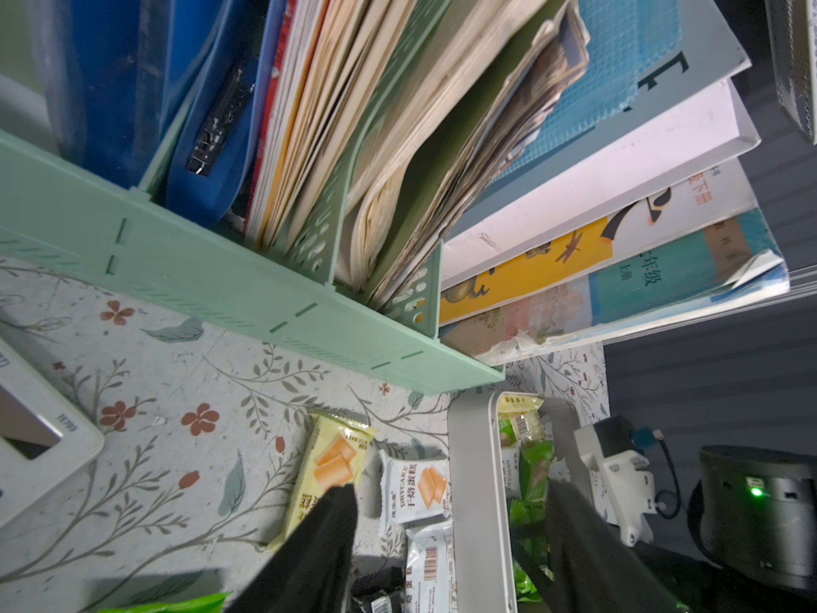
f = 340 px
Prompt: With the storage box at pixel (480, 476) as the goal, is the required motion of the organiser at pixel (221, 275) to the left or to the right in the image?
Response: right

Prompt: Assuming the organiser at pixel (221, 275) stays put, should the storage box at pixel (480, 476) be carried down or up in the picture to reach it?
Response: up

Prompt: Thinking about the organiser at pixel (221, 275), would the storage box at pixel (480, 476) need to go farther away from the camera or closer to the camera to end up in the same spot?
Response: closer

